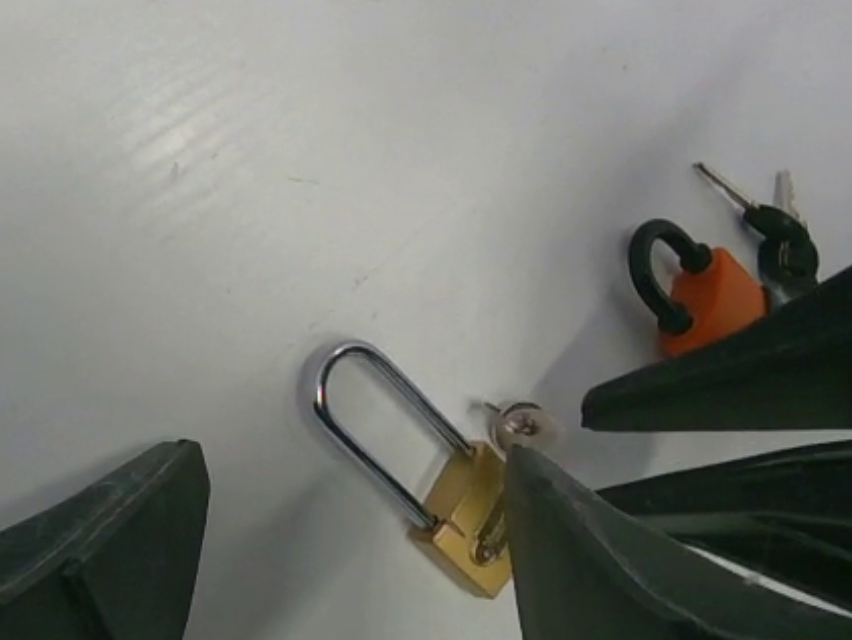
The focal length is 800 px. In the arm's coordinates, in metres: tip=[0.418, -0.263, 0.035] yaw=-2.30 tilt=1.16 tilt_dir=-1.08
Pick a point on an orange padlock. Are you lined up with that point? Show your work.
Orange padlock: pixel (717, 300)
Spot straight below the gripper: (281, 459)
Error right in the picture: about 0.149 m
Error up in the picture: about 0.054 m
Picture right, in the arm's axes = (cos(yaw), sin(yaw)) = (cos(-2.30), sin(-2.30)) = (-0.666, -0.746)
Picture up, in the arm's axes = (-sin(yaw), cos(yaw)) = (0.746, -0.666)
Move = error right * picture right + error up * picture up = 0.149 * (-0.666, -0.746) + 0.054 * (0.746, -0.666) = (-0.059, -0.147) m
New position = tip + move = (0.418, -0.263) + (-0.059, -0.147) = (0.359, -0.410) m
Distance to move = sqrt((-0.059)^2 + (-0.147)^2) = 0.158 m
Lined up (within 0.02 m)? 0.158 >= 0.02, so no
